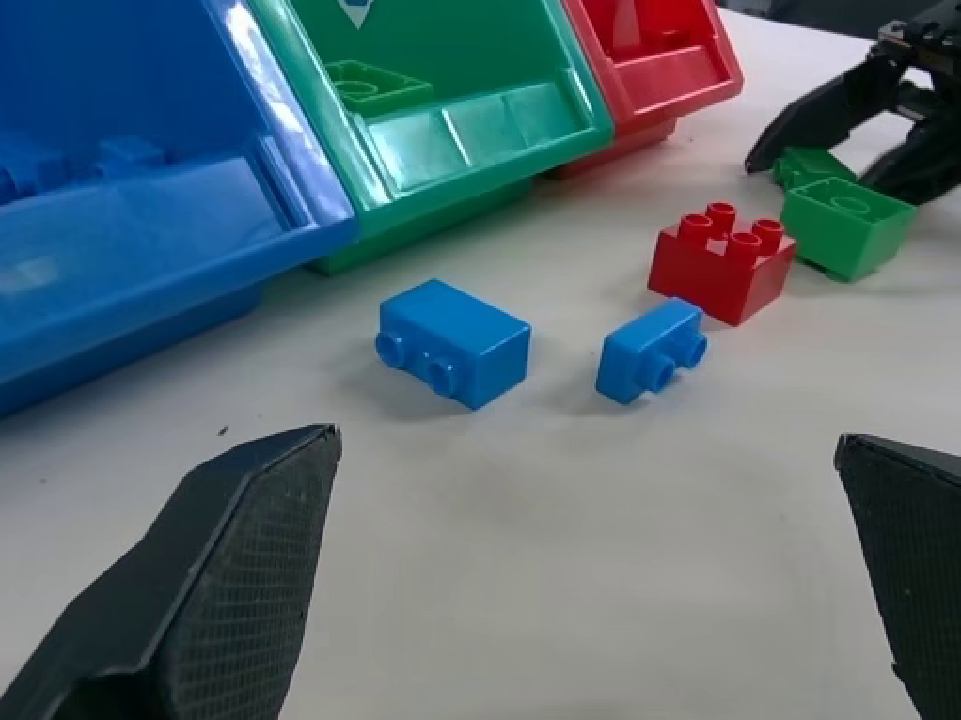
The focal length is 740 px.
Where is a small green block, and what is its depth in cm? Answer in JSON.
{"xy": [800, 166], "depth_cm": 31.9}
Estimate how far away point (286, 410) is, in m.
0.175
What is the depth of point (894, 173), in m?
0.296
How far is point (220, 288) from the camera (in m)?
0.161
